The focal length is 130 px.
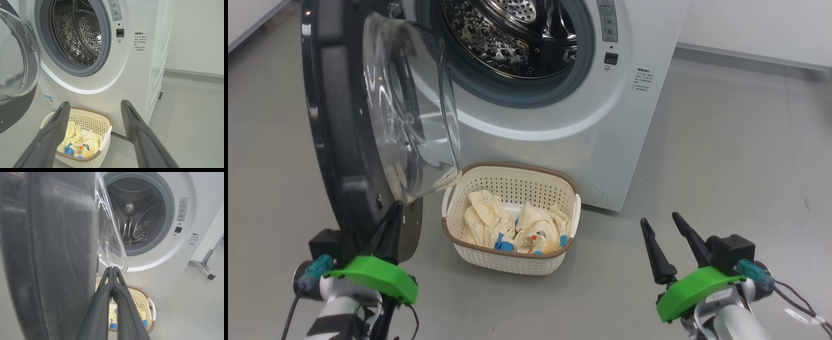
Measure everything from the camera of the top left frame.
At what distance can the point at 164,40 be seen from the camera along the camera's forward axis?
0.482 meters

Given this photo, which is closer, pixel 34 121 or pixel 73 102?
pixel 73 102

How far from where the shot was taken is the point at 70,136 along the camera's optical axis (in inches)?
21.49

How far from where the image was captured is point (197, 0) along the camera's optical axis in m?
0.761

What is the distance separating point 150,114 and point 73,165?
1.301 ft

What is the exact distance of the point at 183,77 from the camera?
104.6 cm

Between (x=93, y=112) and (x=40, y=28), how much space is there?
0.411 metres

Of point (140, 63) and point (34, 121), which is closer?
point (140, 63)

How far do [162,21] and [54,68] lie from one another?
1.528ft

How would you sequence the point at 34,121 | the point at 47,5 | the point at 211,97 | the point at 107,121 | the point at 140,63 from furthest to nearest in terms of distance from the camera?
the point at 211,97, the point at 34,121, the point at 107,121, the point at 47,5, the point at 140,63

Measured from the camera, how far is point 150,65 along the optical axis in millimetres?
371

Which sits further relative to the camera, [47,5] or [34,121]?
[34,121]

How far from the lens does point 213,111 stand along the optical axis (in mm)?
743

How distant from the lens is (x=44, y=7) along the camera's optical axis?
0.436 m

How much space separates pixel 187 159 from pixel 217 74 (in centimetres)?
66.0

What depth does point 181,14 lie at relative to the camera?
816 mm

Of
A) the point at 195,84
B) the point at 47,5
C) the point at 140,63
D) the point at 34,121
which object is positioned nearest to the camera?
the point at 140,63

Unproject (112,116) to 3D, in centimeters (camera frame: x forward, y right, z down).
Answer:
(55.4, 0.2, 13.8)

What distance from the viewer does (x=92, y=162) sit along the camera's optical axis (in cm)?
40.7

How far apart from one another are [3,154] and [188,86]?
116.9 cm

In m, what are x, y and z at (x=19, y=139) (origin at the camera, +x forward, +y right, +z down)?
(0.616, -0.485, 0.296)

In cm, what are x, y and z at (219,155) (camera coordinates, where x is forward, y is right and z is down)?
(54.0, 42.7, 28.2)

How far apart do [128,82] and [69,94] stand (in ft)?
1.043
